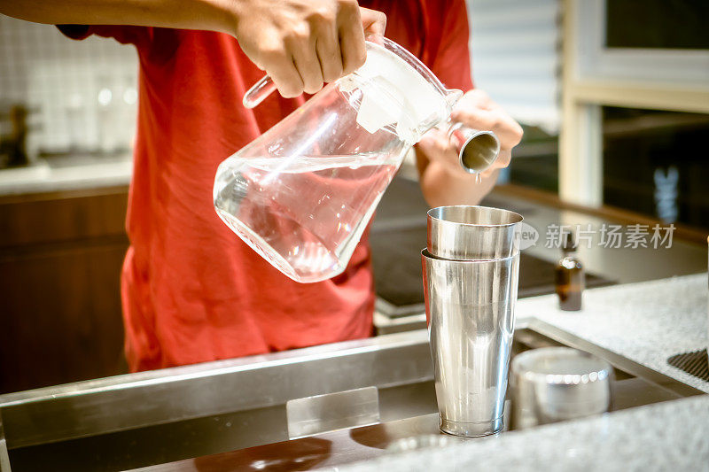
Input: How much farther from the viewer is point <452, 7> than point <440, 103> (inches)? Format: JSON
Output: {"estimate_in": 13.2}
Input: Looking at this photo, what's the depth of the small brown glass bottle (inches)? Format: JSON
Output: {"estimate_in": 54.9}
Input: What depth does the camera see point <671, 390> at (inches)? Format: JSON
Output: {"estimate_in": 43.5}
Input: how far away is the small brown glass bottle @ <570, 276> from point <671, 390>
[inches] Format: JSON
Output: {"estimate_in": 12.2}
Input: What is the distance between the camera and point <242, 15> (inches)? Format: JSON
Output: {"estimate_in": 41.3}
